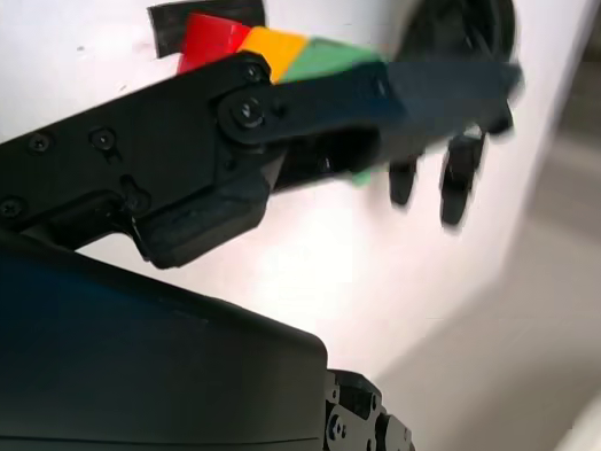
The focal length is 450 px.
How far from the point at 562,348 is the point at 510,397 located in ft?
0.601

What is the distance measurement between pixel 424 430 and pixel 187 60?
0.688 m

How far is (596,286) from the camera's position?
3.225ft

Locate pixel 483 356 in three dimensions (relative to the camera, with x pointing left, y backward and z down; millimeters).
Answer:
(-345, -855, 247)

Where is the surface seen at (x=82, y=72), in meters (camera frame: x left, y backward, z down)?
(0.124, -0.252, -0.087)

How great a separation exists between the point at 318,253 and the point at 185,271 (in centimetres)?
16.6

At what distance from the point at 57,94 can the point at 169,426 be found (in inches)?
9.52

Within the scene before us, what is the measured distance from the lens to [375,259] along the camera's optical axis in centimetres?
59.0

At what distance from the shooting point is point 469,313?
2.983 ft

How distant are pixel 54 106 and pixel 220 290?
0.718ft

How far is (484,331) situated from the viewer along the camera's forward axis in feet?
2.931

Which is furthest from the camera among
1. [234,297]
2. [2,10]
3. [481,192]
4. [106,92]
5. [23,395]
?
[481,192]

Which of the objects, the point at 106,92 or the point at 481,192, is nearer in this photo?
the point at 106,92

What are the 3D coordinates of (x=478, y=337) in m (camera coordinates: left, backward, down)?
(-0.345, -0.879, 0.218)

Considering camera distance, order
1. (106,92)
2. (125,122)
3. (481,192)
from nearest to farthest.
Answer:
(125,122) < (106,92) < (481,192)

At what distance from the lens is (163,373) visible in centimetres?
6.2

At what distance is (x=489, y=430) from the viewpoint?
76.0cm

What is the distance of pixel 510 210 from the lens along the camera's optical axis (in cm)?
86.0

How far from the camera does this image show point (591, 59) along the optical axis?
3.703 feet

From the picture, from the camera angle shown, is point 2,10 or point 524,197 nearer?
point 2,10

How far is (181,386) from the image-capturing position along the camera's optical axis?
0.212 ft

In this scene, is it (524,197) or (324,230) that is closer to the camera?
(324,230)

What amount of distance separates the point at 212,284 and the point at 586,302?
894 millimetres
